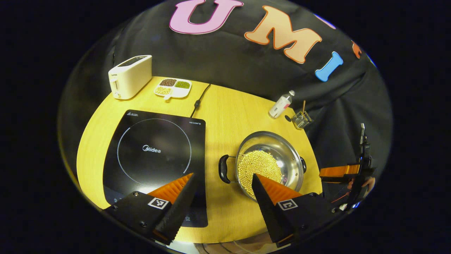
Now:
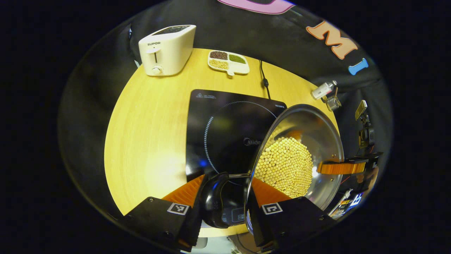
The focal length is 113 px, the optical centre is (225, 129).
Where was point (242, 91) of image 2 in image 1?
[172, 112]
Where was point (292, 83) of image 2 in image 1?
[242, 103]
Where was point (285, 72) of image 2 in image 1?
[237, 94]
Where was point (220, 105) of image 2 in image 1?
[137, 121]
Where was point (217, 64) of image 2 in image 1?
[161, 91]
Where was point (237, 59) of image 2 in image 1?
[183, 84]
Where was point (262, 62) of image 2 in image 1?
[211, 86]
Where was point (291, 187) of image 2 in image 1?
hidden
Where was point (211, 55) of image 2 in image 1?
[161, 83]
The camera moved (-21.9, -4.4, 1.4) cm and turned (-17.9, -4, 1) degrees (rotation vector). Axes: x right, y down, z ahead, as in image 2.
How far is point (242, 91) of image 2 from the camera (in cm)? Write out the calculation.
Match in image 1: (172, 112)
Lens distortion: too large to triangulate
Estimated depth ≈ 32.4 cm
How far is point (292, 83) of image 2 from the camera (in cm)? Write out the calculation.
Match in image 1: (242, 103)
Lens distortion: too large to triangulate
Estimated depth ≈ 44.6 cm
